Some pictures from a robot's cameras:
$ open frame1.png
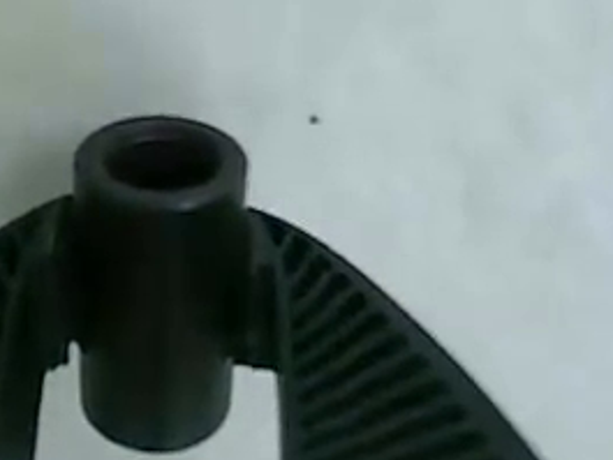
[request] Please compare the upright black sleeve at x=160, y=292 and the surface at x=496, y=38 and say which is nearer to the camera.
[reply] the upright black sleeve at x=160, y=292
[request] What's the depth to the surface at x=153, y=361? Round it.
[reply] 13 centimetres
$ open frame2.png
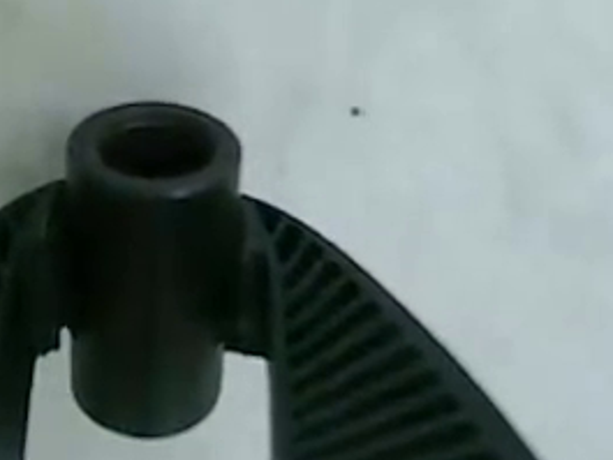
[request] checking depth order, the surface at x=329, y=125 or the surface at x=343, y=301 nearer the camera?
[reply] the surface at x=343, y=301
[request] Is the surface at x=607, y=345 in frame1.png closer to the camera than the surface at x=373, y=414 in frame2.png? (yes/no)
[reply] no
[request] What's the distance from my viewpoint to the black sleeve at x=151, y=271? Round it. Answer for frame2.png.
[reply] 12 centimetres
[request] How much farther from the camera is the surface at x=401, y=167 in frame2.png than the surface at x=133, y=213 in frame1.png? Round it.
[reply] 3 centimetres
